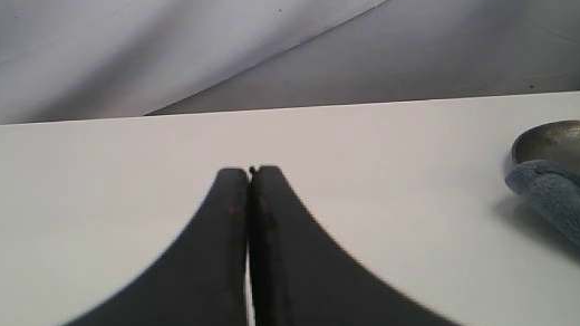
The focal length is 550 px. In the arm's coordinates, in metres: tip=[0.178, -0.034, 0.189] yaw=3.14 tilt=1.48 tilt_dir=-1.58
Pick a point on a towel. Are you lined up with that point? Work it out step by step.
Towel: pixel (566, 197)
Where the gripper would land if lowered straight down: below the picture
Offset right in the picture ≈ 0.198 m
Offset up in the picture ≈ 0.184 m
Picture right, in the arm's axes = (cos(yaw), sin(yaw)) = (cos(3.14), sin(3.14)) = (-1.000, 0.002)
Picture up, in the arm's axes = (-sin(yaw), cos(yaw)) = (-0.002, -1.000)
Move = offset right × picture right + offset up × picture up = 0.198 × (-1.000, 0.002) + 0.184 × (-0.002, -1.000) = (-0.198, -0.184) m
Goal = tip + move = (0.178, -0.034) + (-0.198, -0.184) = (-0.020, -0.218) m
Length of the move = √((-0.198)² + (-0.184)²) = 0.270 m
Lined up (within 0.02 m)? 0.270 ≥ 0.02, so no
